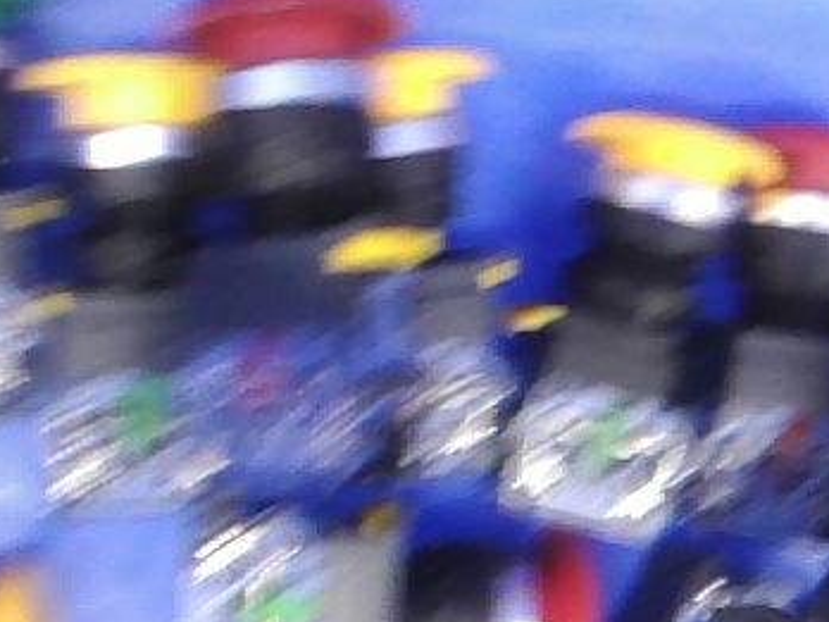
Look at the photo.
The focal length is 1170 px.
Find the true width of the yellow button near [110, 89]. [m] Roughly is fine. 0.01
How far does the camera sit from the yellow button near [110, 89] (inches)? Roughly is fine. 7
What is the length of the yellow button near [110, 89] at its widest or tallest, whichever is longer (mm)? 27
